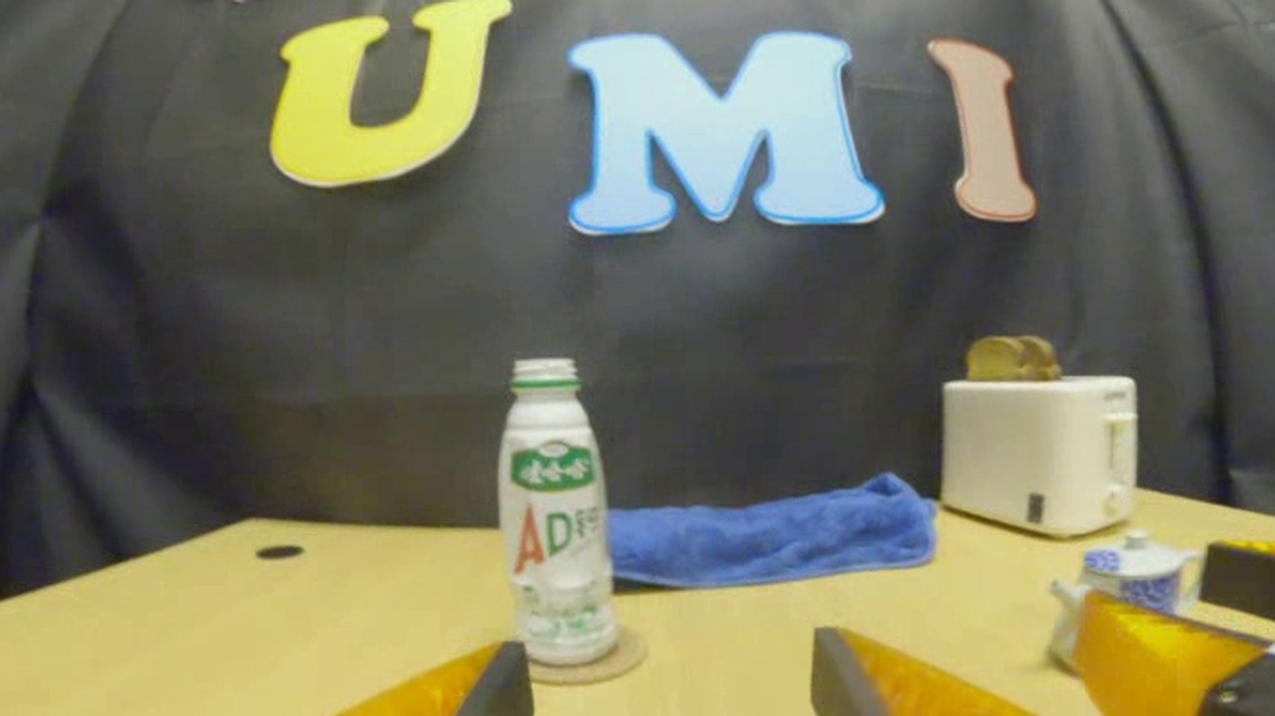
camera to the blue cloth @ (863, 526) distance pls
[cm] It's about 52.3 cm away.
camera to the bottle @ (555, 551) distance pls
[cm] It's about 32.8 cm away.
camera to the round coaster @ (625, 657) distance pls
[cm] It's about 34.3 cm away.
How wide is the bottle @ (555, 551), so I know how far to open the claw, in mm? I'd put it at 60 mm.
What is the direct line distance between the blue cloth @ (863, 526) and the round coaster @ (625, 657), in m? About 0.281 m, straight-line.
